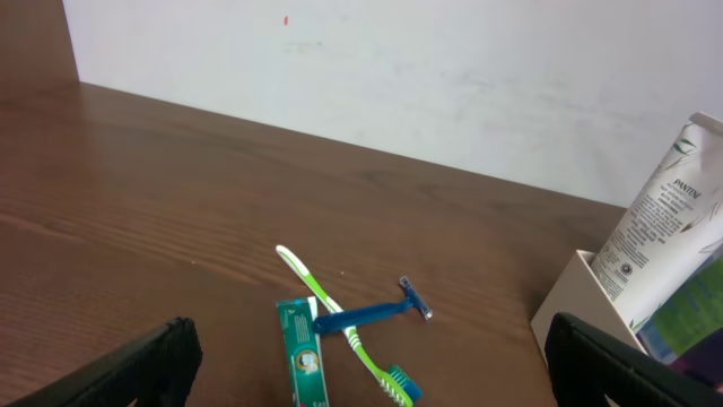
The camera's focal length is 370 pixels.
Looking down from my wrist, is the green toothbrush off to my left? No.
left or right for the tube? Right.
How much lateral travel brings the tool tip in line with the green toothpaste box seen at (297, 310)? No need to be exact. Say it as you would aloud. Left by two inches.
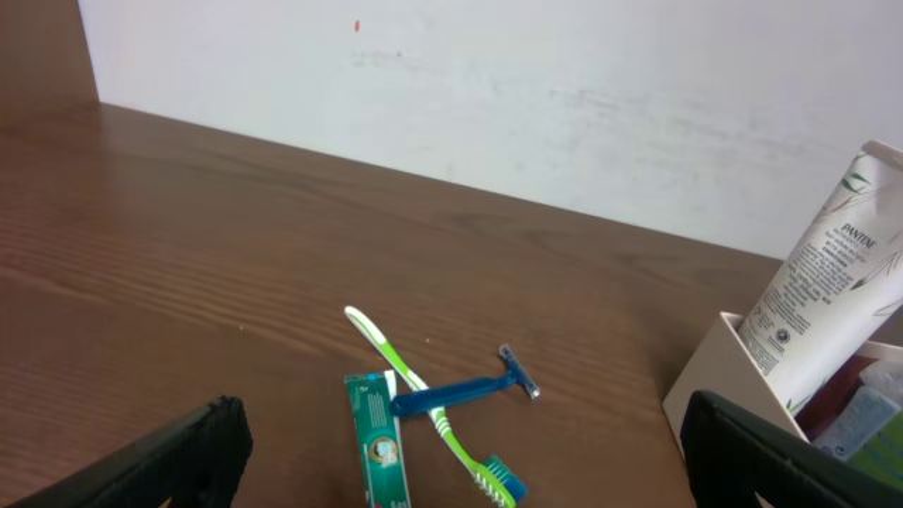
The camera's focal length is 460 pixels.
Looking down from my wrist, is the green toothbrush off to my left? No.
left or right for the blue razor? Left.
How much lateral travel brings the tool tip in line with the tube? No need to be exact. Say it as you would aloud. Right by eight inches.
